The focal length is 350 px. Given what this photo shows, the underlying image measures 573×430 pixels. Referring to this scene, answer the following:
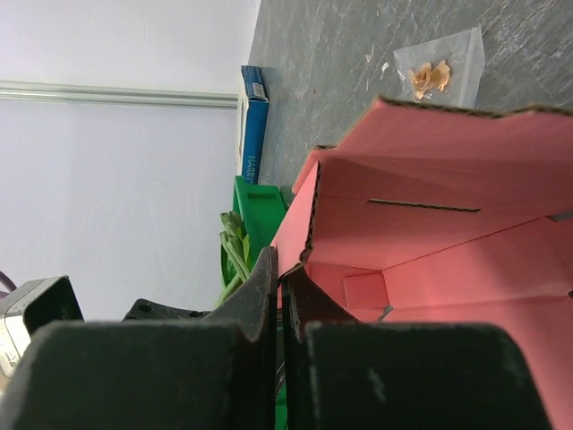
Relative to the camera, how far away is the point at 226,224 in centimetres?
38.8

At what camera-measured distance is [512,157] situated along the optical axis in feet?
0.254

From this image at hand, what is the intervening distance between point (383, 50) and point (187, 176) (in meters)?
0.693

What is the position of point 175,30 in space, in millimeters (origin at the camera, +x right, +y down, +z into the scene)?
(-209, -356, 666)

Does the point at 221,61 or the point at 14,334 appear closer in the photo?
the point at 14,334

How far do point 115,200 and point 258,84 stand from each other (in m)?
0.452

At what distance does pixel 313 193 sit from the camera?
0.086m

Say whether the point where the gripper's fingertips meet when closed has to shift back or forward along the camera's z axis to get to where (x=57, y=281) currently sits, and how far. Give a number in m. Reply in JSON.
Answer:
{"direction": "forward", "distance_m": 0.050}

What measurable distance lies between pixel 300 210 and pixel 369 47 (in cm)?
18.4

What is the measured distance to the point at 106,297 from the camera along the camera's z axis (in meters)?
0.751

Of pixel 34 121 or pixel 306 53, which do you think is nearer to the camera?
pixel 306 53

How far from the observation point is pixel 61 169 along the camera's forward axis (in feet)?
2.572

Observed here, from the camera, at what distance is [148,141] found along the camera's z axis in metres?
0.841

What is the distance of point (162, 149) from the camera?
33.26 inches

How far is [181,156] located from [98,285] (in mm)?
347

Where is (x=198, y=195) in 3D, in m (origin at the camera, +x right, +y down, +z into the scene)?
(-0.208, -0.047, 0.840)

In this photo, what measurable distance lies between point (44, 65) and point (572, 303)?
93.7 cm

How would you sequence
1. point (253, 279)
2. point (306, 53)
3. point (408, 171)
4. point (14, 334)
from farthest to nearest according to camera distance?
point (306, 53) > point (14, 334) > point (253, 279) > point (408, 171)

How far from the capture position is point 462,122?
0.064 m

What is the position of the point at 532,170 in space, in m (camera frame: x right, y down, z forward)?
(0.060, -0.011, 0.084)

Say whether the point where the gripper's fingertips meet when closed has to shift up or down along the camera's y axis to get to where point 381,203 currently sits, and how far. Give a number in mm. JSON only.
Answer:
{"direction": "up", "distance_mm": 22}

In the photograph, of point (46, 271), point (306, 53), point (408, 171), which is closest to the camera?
point (408, 171)

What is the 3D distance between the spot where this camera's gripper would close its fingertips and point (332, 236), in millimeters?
25

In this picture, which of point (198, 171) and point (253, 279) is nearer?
point (253, 279)

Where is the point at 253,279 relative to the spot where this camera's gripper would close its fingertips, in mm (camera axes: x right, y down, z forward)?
(-7, 2, -40)

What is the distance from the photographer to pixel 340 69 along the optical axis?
0.281 metres

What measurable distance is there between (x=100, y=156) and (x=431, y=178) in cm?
86.6
